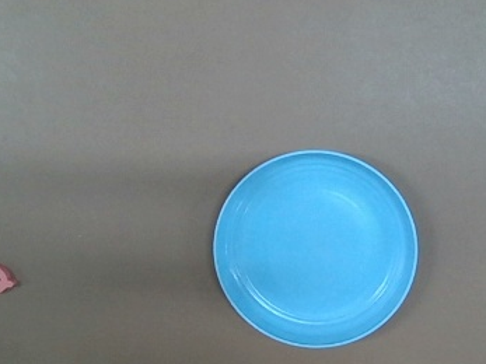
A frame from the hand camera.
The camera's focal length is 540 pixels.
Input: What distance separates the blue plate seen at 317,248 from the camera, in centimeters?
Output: Approx. 54.4 centimeters.
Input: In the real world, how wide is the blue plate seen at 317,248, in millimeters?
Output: Approx. 198 millimeters.
